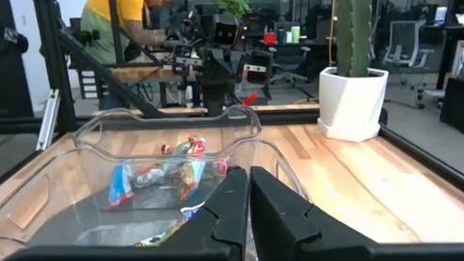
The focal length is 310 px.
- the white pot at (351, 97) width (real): 12.3cm
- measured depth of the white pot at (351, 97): 61.8cm
